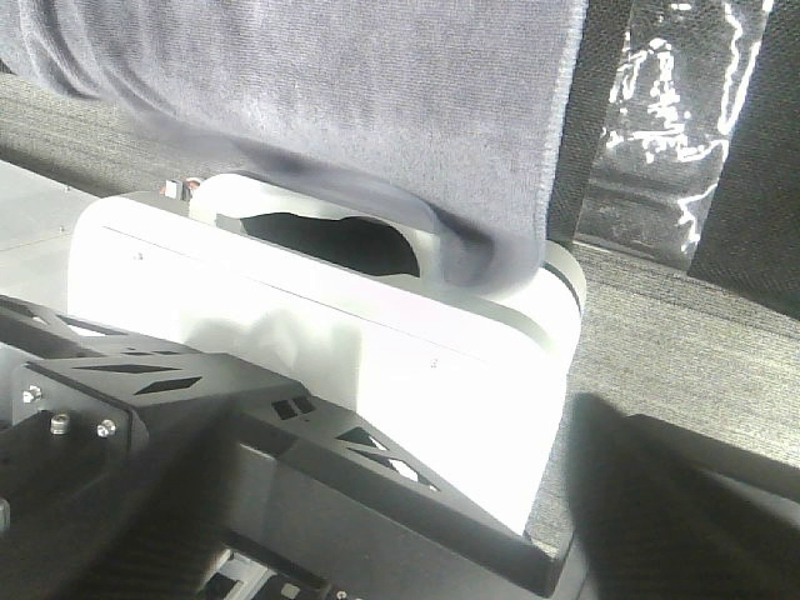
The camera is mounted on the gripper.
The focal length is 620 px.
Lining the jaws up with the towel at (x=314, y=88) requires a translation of 3.4 cm to the left and 5.2 cm up.
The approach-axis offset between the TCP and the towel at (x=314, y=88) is 18.9 cm.
